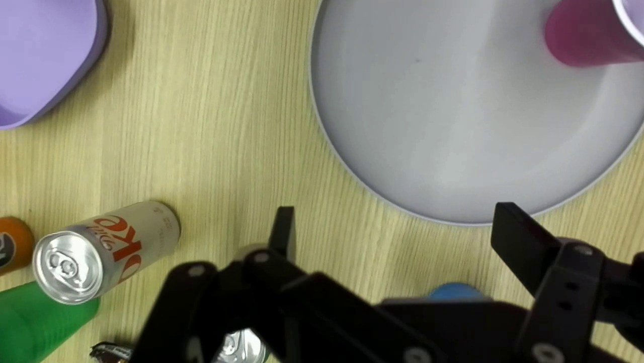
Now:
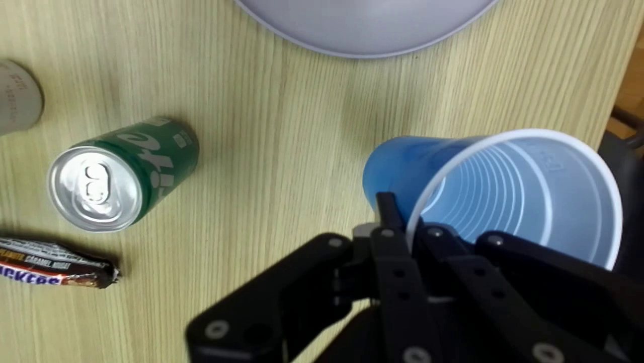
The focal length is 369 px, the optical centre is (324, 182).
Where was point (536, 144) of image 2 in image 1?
out of view
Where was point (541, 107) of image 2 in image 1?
hidden
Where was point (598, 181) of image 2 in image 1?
out of view
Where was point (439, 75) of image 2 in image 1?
hidden
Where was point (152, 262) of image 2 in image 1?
out of view
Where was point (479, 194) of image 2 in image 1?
out of view
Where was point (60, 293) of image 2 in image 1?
out of view
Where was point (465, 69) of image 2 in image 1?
hidden
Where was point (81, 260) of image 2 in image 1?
out of view
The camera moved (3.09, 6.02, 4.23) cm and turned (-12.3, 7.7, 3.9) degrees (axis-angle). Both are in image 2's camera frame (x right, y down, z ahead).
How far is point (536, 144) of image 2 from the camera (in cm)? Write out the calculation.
Match in image 1: out of view, so can't triangulate
Estimated depth ≈ 15.4 cm
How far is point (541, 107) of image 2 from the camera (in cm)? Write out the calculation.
Match in image 1: hidden, so can't triangulate
Estimated depth ≈ 30.2 cm
